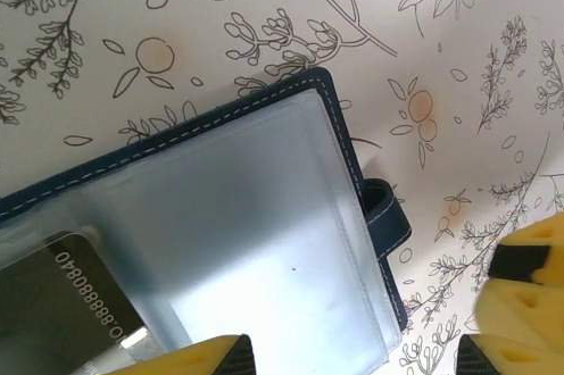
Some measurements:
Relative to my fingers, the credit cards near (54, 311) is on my left.
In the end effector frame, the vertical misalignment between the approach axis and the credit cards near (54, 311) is 0.8 cm up.
